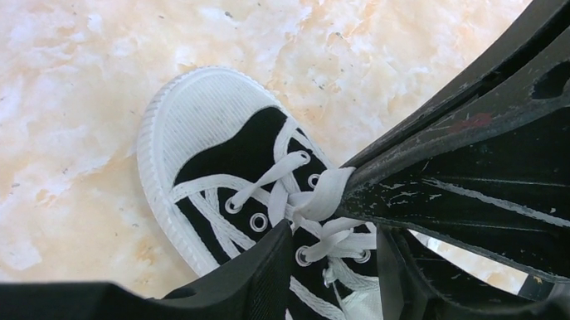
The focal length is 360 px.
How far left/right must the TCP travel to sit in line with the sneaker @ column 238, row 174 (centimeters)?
left: 5.2

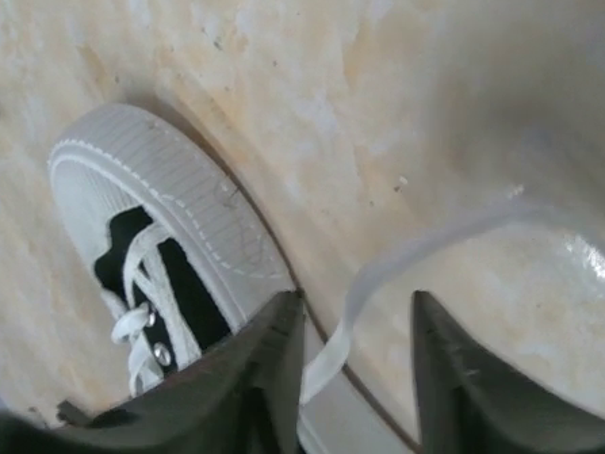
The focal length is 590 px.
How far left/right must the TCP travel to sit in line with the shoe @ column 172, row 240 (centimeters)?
left: 6.5

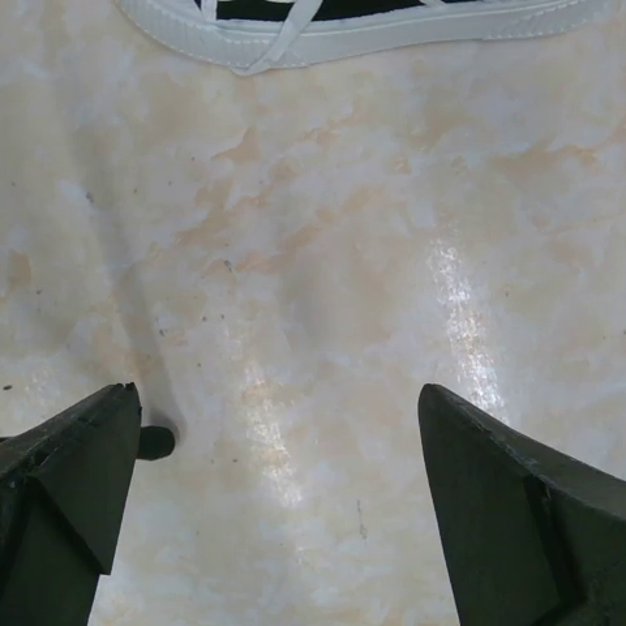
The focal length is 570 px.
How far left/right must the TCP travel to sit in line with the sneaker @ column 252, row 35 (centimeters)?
left: 1.2

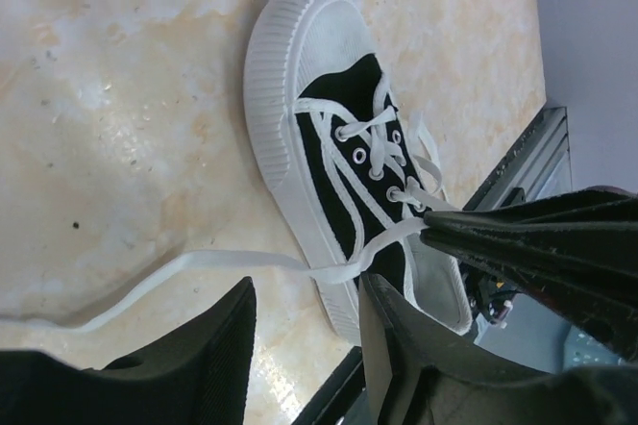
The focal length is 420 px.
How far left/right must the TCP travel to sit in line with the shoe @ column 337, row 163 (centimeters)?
right: 1.4

